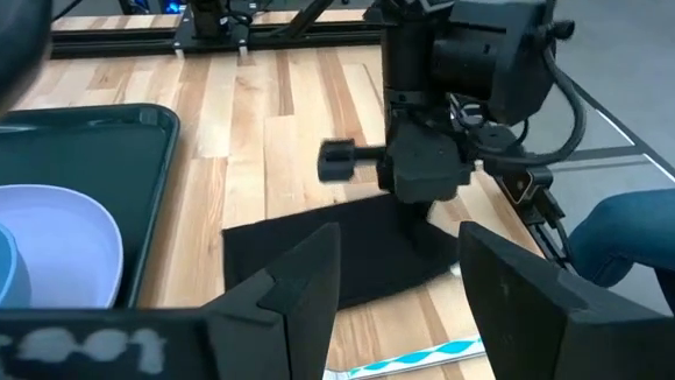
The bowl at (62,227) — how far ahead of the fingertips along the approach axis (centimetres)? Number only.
22.0

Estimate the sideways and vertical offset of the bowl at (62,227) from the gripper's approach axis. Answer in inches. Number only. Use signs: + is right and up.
[-12.0, -4.5]

